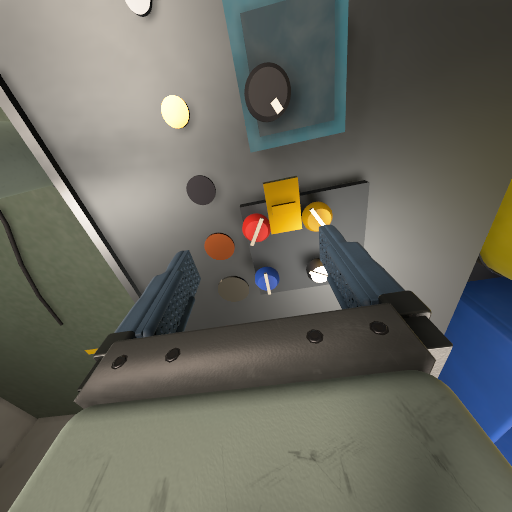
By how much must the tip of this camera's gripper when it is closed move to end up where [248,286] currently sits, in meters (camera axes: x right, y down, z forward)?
(-0.022, 0.093, 0.455)

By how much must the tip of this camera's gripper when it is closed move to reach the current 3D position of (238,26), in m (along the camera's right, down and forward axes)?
(-0.023, -0.308, 0.119)

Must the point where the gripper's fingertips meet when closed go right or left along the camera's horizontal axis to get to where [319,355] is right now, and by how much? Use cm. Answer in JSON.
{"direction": "right", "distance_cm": 1.7}

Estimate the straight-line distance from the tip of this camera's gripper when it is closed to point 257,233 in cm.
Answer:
30.3

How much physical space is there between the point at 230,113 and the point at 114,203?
1.112 feet

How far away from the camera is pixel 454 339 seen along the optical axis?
1.324 m

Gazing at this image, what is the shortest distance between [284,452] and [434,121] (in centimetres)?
59.2

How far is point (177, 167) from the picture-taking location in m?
0.445

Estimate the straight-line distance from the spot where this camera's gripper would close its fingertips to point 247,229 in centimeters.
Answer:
30.6

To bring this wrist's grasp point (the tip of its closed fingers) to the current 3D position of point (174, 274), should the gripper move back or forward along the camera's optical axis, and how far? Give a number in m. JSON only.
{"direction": "back", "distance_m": 0.030}

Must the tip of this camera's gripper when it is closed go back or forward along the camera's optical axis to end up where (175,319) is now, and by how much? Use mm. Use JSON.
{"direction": "back", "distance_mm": 39}

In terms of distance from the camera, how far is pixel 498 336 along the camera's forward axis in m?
1.043

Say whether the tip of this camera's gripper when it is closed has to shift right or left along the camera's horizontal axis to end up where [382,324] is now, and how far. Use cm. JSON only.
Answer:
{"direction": "right", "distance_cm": 3.6}

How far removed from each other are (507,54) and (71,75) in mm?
773

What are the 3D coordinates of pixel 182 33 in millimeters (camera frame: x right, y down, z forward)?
(-123, -372, 339)

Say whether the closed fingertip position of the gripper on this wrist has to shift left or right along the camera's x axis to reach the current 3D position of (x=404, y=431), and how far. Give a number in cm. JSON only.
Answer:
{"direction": "right", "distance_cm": 2.8}

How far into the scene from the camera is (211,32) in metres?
0.338

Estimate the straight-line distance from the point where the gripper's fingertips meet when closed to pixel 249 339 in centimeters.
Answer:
9.6

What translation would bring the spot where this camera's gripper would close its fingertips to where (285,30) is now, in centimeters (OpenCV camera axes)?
(4.0, -29.8, 11.6)

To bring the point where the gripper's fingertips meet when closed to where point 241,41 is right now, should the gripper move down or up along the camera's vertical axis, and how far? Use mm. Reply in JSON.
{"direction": "up", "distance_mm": 295}
